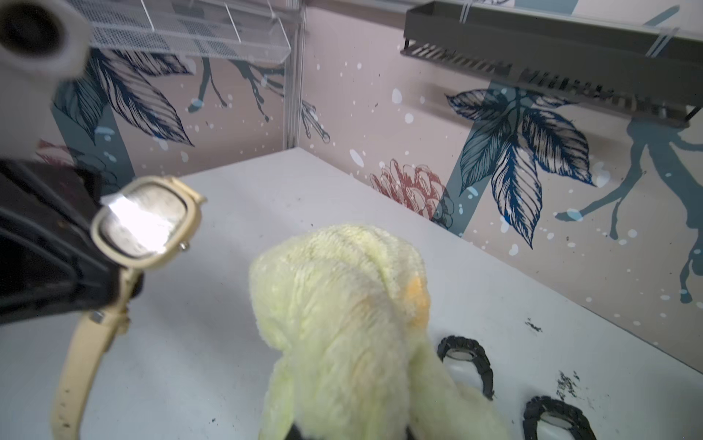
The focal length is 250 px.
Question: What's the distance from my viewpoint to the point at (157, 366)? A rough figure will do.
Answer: About 29 cm.

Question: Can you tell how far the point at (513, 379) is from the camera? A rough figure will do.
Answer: About 36 cm.

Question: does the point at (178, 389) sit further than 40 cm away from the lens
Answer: No.

